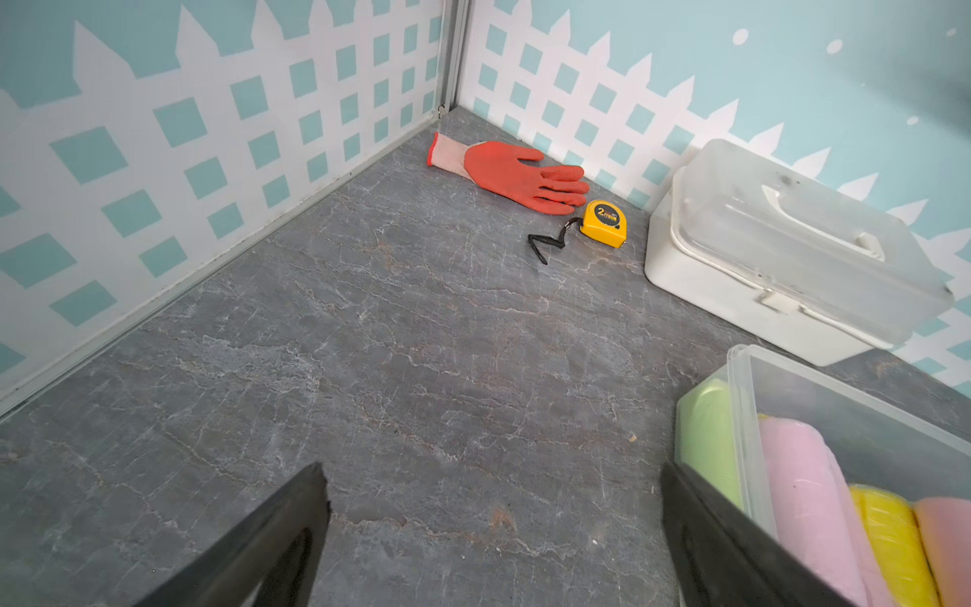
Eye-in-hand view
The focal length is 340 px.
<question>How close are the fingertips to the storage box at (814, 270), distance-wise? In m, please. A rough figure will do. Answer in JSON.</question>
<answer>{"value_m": 0.42}</answer>
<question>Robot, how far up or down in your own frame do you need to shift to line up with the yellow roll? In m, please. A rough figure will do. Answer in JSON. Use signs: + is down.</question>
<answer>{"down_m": 0.18}</answer>
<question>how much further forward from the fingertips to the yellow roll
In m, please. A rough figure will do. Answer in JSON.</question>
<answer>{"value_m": 0.10}</answer>
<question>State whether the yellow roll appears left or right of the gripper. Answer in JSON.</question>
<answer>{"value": "right"}</answer>
